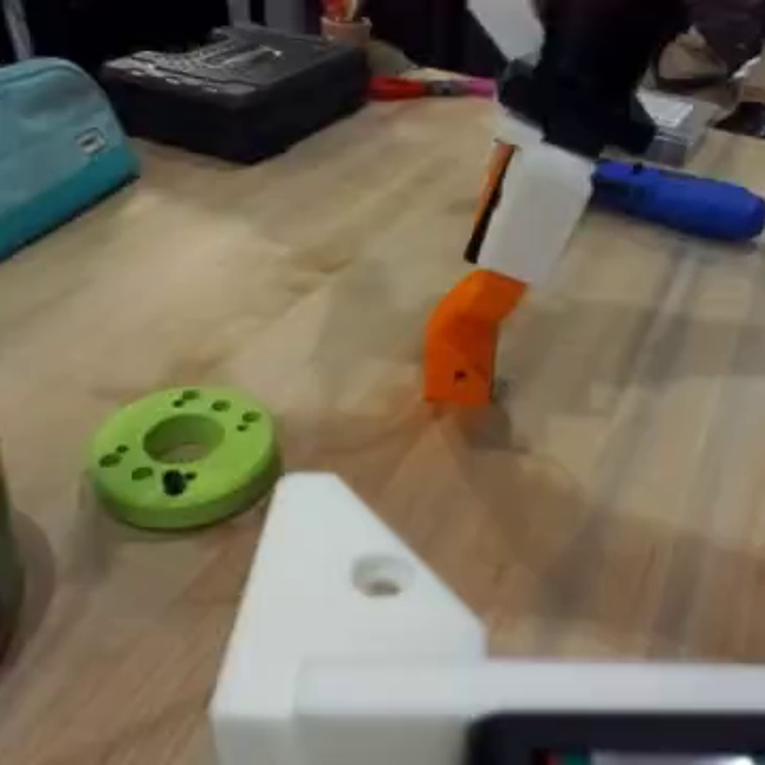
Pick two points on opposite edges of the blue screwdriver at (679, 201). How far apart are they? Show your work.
Real size ≈ 4.6 cm
Endpoints: (673, 229), (686, 175)
Size in pixels = √((686 - 673)² + (229 - 175)²) = 56 px
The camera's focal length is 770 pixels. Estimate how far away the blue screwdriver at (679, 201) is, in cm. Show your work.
Depth = focal length × real size / size in pixels = 770 × 4.6 / 56 = 63.2 cm
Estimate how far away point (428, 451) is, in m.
0.419
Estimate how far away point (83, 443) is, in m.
0.404
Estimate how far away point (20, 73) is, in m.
0.563
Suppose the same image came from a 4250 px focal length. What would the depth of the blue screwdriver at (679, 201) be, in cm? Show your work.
Depth = focal length × real size / size in pixels = 4250 × 4.6 / 56 = 349.1 cm
